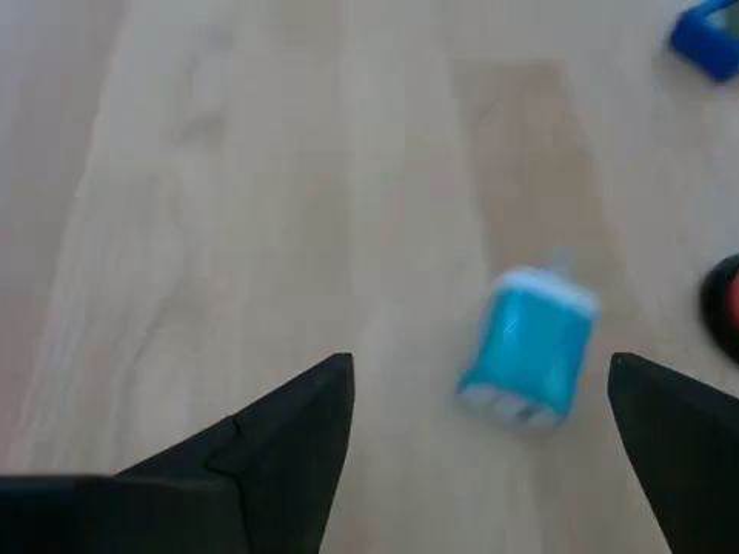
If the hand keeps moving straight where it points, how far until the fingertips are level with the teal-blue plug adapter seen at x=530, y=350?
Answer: 14 mm
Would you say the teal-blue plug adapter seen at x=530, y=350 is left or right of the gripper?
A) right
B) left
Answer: A
